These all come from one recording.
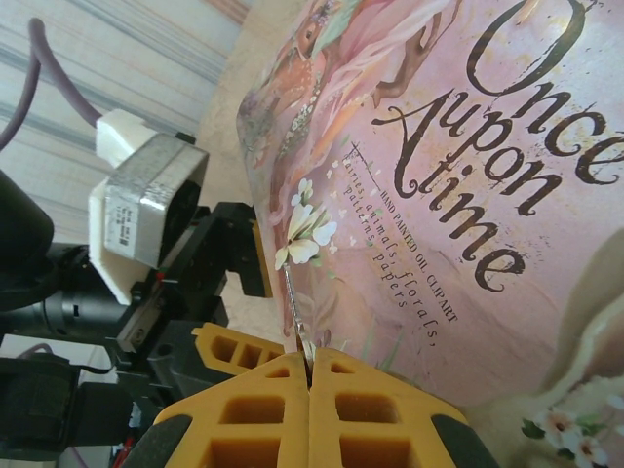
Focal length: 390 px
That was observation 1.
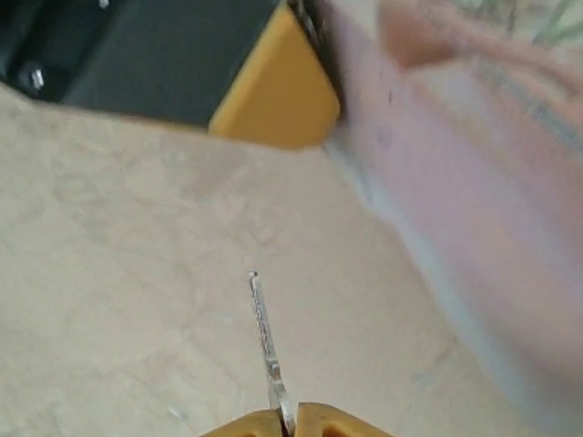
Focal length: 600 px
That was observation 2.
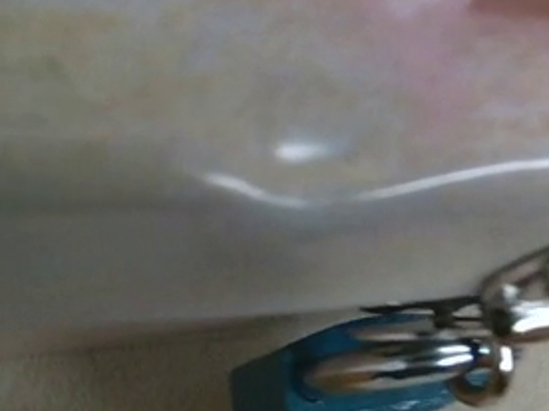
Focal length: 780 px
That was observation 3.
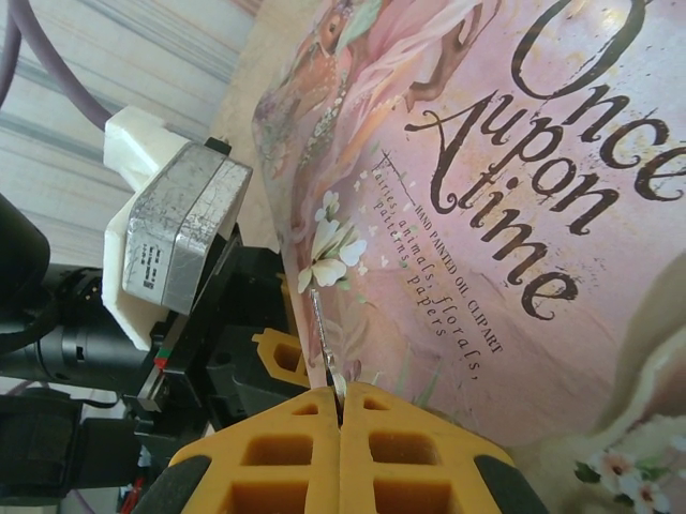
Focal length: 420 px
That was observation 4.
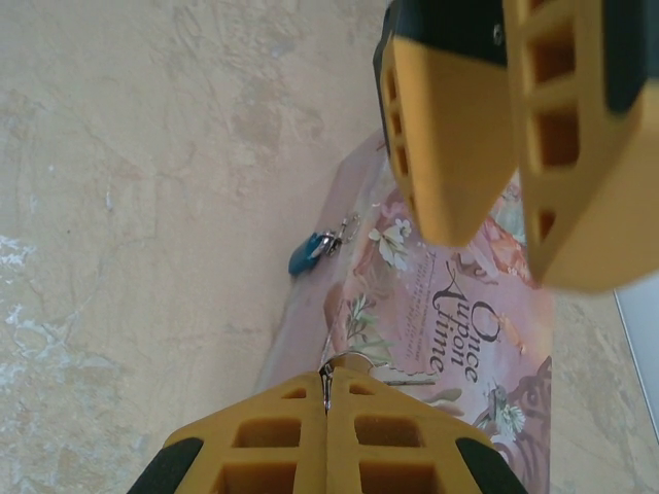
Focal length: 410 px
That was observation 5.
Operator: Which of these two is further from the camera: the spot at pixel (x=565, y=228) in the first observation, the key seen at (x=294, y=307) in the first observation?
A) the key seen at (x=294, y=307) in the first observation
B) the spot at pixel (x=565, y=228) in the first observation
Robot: A)
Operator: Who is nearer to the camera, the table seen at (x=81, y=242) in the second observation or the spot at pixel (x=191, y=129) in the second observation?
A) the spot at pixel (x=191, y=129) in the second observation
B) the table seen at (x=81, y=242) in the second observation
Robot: A)
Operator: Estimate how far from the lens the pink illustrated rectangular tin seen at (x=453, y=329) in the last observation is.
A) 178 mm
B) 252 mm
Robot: B)
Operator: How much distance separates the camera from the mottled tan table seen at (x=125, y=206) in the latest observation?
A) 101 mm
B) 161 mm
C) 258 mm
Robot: C)
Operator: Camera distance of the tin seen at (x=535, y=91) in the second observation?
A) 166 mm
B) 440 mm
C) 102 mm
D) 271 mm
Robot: C)
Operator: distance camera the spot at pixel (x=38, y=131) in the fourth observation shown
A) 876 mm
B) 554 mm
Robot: B)
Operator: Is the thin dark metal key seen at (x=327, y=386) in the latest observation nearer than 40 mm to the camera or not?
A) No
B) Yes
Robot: A)
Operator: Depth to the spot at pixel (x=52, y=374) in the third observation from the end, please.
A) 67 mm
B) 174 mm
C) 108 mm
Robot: C)
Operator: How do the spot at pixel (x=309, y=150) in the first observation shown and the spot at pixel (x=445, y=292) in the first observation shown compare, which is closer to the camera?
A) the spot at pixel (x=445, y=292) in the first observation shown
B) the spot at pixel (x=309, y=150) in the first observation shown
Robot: A)
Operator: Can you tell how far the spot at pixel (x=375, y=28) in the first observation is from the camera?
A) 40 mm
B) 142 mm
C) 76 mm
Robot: B)
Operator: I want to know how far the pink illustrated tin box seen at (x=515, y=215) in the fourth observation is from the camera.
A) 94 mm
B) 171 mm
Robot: A)
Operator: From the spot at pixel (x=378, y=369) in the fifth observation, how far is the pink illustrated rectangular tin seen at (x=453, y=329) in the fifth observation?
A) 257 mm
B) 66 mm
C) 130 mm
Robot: B)
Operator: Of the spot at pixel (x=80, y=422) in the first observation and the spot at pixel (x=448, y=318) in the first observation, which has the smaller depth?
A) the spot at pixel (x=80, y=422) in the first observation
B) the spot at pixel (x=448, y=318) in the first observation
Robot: B)
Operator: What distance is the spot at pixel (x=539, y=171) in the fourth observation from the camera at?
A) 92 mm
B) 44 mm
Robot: A)
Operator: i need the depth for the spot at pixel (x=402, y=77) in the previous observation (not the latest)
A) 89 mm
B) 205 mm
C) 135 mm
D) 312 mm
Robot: C)
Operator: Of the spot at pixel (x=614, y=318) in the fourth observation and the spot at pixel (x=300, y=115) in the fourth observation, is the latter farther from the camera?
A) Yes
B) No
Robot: A)
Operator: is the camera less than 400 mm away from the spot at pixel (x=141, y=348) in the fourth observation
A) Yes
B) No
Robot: A)
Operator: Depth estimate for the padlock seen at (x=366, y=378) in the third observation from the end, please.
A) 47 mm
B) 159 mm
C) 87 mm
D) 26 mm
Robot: C)
